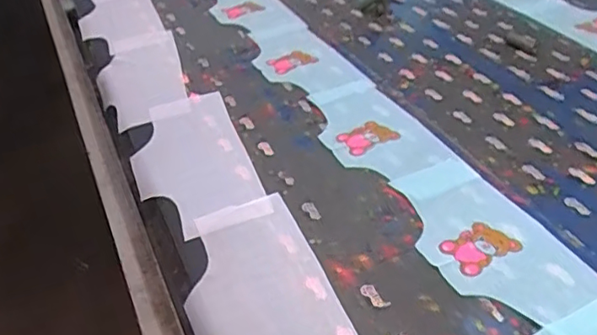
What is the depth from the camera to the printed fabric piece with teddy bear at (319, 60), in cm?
105.4
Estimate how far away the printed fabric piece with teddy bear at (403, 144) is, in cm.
85.9
